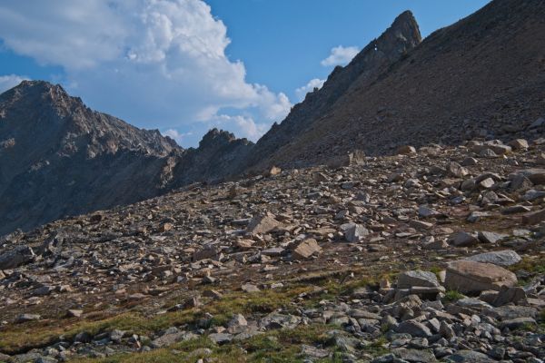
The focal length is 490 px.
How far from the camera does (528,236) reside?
13562 millimetres

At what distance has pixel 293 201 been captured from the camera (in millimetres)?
23219

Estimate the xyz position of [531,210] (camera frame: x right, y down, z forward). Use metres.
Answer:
(8.58, 0.95, 16.30)

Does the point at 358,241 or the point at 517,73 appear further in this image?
the point at 517,73

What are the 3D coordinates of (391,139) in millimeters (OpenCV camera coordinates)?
(10106, -3574, 41688)

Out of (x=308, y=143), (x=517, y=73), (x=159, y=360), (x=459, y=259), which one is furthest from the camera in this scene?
(x=308, y=143)

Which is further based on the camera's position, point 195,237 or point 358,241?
point 195,237

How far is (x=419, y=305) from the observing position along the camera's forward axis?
9.41 metres

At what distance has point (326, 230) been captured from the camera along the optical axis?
57.4 feet

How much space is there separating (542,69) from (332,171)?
24473 mm

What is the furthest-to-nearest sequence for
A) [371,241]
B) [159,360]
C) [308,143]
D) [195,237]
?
[308,143], [195,237], [371,241], [159,360]

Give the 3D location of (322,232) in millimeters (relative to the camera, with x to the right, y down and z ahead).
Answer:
(1775, 1807, 17344)

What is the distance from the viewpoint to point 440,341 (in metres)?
7.70

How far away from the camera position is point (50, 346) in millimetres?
11070

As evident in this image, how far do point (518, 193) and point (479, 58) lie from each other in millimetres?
35696

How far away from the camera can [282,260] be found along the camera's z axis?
50.7 feet

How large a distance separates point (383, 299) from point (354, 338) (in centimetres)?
215

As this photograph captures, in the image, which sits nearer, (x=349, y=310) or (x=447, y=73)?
(x=349, y=310)

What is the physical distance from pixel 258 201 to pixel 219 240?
19.7 ft

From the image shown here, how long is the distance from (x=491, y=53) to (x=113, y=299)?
4623cm

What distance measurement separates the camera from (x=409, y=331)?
8.28m

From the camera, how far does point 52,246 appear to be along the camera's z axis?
22859 millimetres

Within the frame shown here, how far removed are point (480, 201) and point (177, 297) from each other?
1193 centimetres
